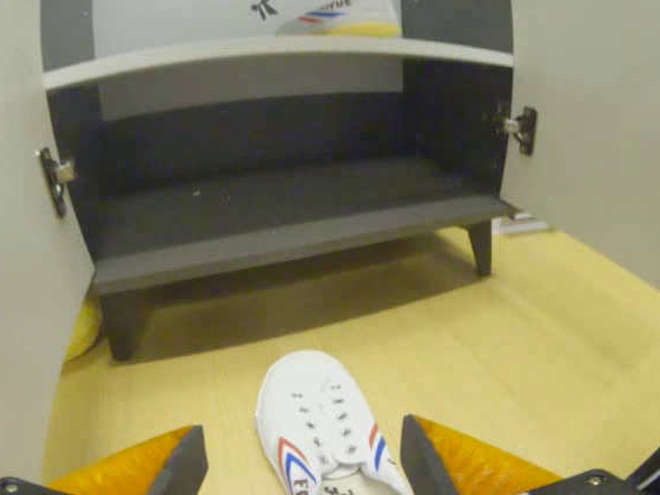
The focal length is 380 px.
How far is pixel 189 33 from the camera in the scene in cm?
41.6

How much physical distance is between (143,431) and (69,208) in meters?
0.231

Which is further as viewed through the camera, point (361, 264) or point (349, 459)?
point (361, 264)

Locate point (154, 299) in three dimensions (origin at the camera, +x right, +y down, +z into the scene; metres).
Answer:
(-0.222, 0.076, 0.433)

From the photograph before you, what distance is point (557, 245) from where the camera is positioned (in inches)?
21.69

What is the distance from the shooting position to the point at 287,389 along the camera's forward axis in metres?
0.272

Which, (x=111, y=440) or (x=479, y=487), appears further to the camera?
(x=111, y=440)

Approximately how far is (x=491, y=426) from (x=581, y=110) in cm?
34.5

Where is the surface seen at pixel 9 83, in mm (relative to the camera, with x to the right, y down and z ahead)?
(-204, -122, 150)

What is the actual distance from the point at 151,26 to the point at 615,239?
63.0cm

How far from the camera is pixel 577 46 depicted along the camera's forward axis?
10.22 inches

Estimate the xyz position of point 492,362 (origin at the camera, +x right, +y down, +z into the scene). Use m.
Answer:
(0.167, 0.132, 0.338)

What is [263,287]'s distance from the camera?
1.515ft

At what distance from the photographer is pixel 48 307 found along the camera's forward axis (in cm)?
19.6

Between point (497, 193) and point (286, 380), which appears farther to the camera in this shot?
point (497, 193)

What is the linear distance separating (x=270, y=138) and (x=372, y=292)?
0.299 meters

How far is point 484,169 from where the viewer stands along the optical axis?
1.452ft

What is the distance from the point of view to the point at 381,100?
1.880ft

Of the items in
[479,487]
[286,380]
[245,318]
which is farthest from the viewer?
[245,318]

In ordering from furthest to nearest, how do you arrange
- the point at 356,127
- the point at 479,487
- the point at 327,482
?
the point at 356,127 → the point at 327,482 → the point at 479,487

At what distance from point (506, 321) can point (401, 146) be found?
0.388 m

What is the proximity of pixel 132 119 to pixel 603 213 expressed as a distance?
583mm

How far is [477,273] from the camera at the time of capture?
483 millimetres
